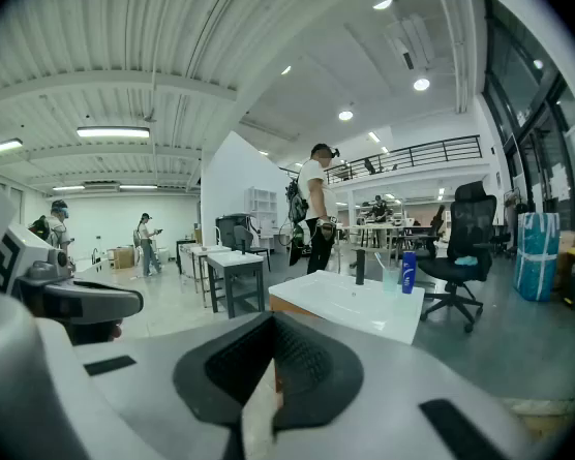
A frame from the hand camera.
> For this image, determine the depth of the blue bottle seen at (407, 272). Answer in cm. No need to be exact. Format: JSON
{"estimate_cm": 55}
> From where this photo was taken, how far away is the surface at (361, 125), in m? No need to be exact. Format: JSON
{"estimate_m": 5.15}
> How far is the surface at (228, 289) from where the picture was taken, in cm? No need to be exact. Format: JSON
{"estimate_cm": 122}
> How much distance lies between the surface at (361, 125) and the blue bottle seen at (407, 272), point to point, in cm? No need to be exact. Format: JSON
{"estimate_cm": 667}
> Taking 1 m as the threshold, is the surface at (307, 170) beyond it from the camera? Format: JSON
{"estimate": true}
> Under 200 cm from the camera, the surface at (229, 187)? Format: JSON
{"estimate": false}
